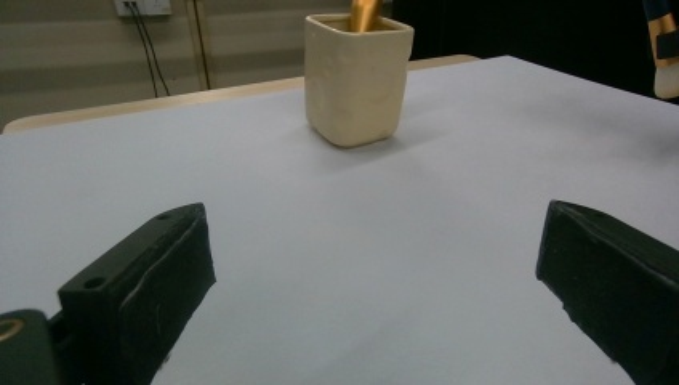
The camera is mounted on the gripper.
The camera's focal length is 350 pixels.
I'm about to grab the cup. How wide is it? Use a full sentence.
The real width of the cup is roughly 98 millimeters.
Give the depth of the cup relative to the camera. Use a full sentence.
The cup appears at a camera distance of 290 millimeters.
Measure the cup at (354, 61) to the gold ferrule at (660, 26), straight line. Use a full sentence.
Taking depth into account, the cup at (354, 61) and the gold ferrule at (660, 26) are 298 millimeters apart.
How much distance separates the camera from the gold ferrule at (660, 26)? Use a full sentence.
The estimated depth of the gold ferrule at (660, 26) from the camera is 328 millimeters.
